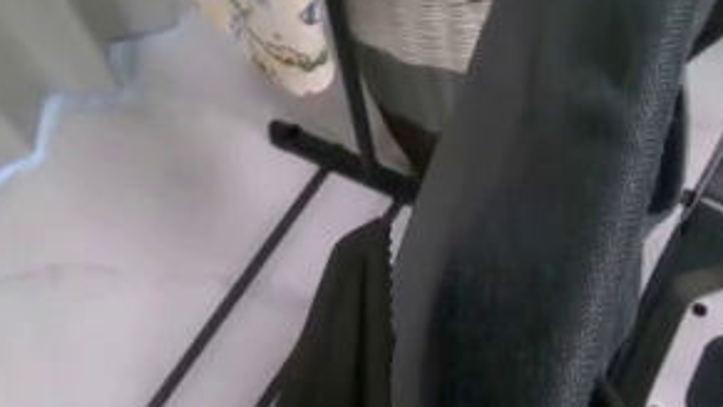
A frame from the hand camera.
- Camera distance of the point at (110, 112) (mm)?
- Somewhere near 1528mm.
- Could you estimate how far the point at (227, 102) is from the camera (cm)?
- Estimated at 151cm.
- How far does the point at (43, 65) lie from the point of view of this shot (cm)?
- Roughly 145cm.
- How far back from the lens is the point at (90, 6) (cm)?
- Roughly 144cm.
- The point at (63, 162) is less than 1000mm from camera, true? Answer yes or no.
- no
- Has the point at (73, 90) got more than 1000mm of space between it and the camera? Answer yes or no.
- yes
